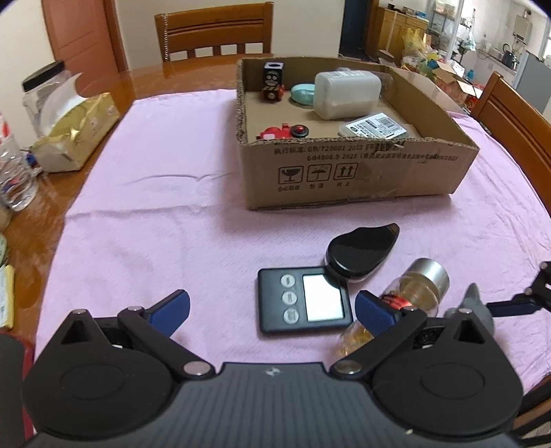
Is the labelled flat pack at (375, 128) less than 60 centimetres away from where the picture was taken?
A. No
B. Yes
B. Yes
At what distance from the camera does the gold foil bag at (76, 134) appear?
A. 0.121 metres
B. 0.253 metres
B. 0.253 metres
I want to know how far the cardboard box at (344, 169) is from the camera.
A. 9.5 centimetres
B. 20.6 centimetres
B. 20.6 centimetres
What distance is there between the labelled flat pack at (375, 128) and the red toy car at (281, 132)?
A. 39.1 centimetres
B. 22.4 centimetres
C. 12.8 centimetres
C. 12.8 centimetres
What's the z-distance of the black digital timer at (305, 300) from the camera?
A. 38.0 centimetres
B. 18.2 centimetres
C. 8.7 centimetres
B. 18.2 centimetres
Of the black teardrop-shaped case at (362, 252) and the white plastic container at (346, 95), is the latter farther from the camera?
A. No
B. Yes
B. Yes
